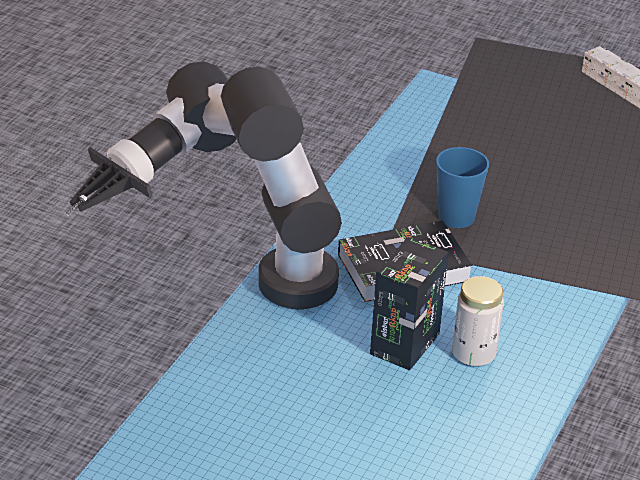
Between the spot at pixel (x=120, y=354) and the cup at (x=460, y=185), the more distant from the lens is the spot at pixel (x=120, y=354).
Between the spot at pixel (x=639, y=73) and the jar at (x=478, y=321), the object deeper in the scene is the spot at pixel (x=639, y=73).
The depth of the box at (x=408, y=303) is 7 ft.
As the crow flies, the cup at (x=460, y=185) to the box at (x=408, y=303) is 1 ft.
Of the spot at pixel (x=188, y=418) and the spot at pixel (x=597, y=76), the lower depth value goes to the spot at pixel (x=188, y=418).
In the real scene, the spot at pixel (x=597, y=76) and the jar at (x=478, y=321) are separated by 3 ft, point to point.
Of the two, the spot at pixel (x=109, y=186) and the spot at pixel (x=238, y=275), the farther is the spot at pixel (x=238, y=275).
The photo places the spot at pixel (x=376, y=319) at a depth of 7 ft.
